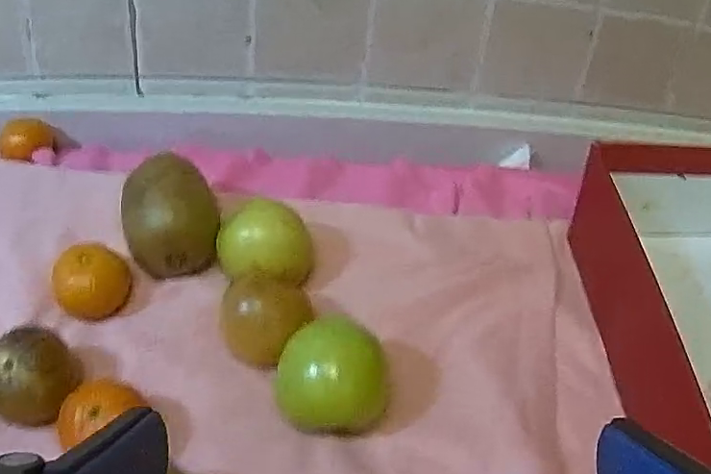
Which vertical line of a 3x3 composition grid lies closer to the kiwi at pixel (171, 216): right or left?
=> left
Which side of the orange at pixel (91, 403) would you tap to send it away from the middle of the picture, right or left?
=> right
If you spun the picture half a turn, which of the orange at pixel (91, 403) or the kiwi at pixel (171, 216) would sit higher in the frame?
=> the orange
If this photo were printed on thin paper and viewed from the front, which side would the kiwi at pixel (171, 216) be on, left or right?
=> left
